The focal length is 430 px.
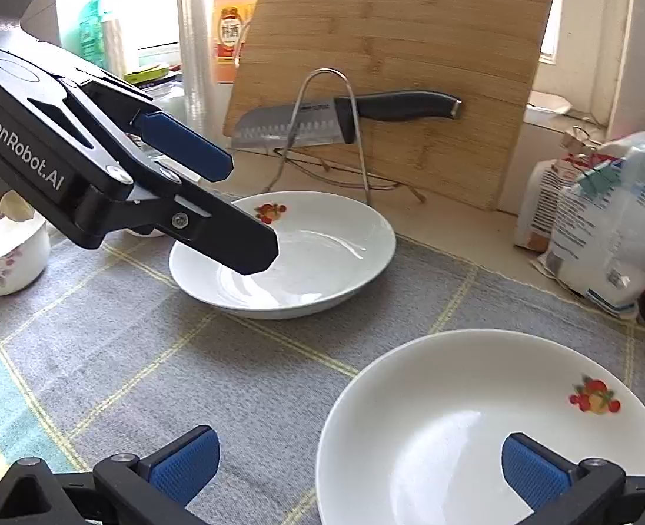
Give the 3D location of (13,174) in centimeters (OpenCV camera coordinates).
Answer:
(-7.9, -2.6, 9.0)

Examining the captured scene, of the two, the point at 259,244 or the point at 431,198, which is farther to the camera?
the point at 431,198

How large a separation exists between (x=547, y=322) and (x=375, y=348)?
13.6cm

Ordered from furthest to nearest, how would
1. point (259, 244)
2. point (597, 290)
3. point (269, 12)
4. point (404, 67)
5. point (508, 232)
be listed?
point (269, 12) → point (508, 232) → point (404, 67) → point (597, 290) → point (259, 244)

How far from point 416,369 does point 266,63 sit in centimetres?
40.5

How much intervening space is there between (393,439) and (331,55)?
0.38 m

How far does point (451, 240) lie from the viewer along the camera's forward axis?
0.40 metres

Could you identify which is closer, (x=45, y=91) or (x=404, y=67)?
(x=45, y=91)

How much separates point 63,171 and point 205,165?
13.9 centimetres

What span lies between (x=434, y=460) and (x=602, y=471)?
15.4 cm

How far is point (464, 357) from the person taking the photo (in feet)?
0.79

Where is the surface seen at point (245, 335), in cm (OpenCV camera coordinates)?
(-5.5, 5.0, 30.5)

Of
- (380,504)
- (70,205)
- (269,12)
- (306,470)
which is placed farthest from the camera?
(269,12)

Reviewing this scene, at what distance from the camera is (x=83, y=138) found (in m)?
0.10

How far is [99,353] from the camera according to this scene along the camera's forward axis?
29.4cm

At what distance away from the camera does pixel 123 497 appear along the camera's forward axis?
0.217 ft

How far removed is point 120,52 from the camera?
613 millimetres

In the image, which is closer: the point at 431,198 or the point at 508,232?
the point at 508,232

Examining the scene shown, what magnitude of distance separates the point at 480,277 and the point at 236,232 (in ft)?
0.86

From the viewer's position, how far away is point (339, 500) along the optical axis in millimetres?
170

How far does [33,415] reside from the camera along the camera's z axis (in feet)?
0.81

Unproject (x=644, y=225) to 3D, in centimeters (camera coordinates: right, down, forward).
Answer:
(23.6, -3.7, 26.2)

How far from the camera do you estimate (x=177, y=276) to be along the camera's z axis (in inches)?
12.37
